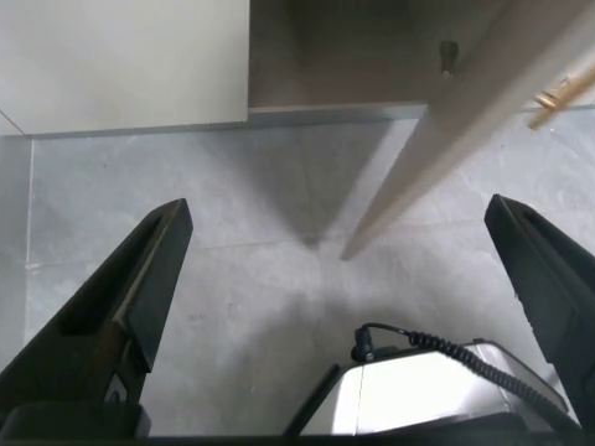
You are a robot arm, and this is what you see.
**the depth at the point at (x=229, y=150)?
a. 45.2 cm
b. 171.9 cm
c. 335.0 cm
d. 88.2 cm**
d.

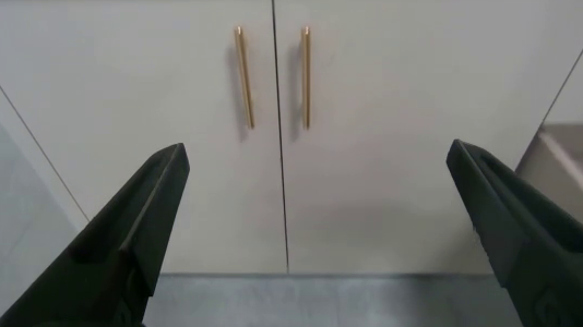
**the depth at the point at (x=242, y=150)?
a. 114.1 cm
b. 56.9 cm**
b.

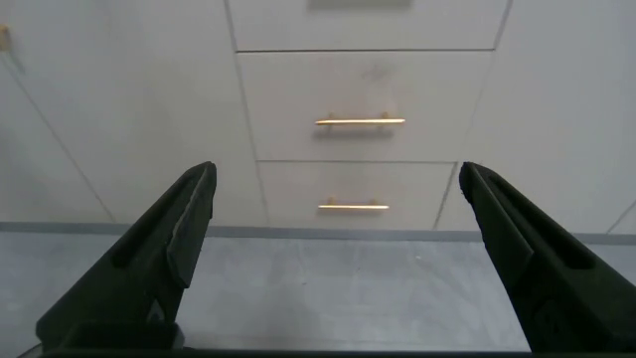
**the depth at the point at (x=305, y=291)?
a. 148.2 cm
b. 38.4 cm
c. 291.3 cm
d. 75.4 cm**
d.

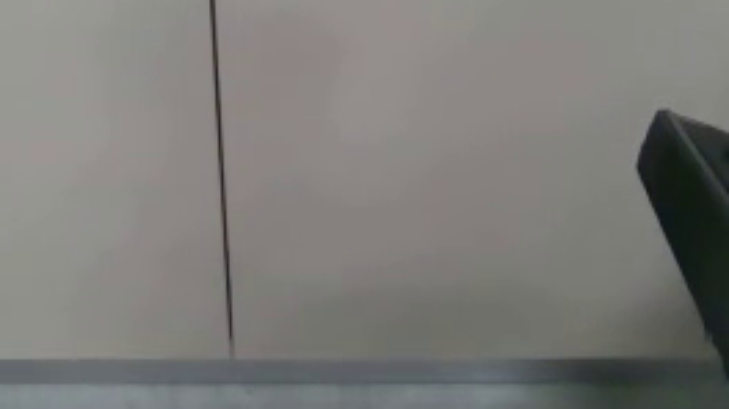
**the depth at the point at (x=233, y=111)?
a. 54.8 cm
b. 35.2 cm**
a.

